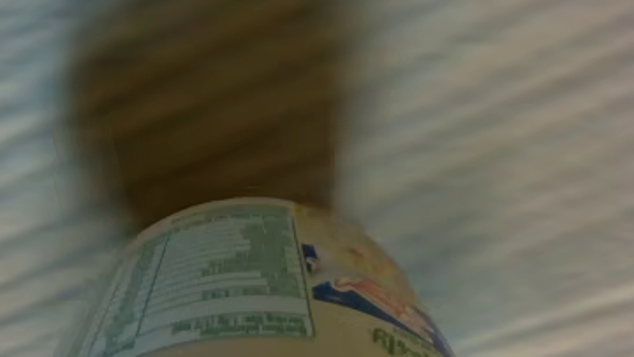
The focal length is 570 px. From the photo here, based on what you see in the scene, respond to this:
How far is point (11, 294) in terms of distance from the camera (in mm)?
134

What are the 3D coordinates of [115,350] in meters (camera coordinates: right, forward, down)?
(-0.025, 0.067, 0.021)

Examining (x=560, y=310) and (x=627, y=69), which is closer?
(x=627, y=69)

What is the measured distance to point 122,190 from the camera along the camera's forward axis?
130 millimetres

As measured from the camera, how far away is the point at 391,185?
0.459 ft

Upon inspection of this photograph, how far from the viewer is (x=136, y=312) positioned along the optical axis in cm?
7.4

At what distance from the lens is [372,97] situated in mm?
132

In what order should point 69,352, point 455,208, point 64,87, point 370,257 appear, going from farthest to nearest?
point 455,208
point 64,87
point 370,257
point 69,352

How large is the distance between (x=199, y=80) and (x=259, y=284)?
0.062m

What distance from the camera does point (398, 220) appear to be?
0.143 metres

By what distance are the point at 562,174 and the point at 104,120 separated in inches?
4.35

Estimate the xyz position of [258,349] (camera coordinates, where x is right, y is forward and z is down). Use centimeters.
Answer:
(-0.7, 6.4, 1.9)

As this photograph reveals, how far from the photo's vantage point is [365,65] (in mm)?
129

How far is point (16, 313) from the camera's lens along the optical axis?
5.35 inches

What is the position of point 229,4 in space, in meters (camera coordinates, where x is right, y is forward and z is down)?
(-0.018, 0.120, -0.037)

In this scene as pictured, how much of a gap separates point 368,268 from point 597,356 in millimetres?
113

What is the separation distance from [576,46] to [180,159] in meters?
0.094

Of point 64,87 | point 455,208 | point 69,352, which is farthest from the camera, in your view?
point 455,208

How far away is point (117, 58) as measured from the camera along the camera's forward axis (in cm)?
12.0

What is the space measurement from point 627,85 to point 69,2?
127 mm

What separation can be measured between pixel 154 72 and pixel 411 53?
0.186 feet

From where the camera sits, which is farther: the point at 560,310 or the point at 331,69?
the point at 560,310

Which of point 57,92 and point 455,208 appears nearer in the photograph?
point 57,92
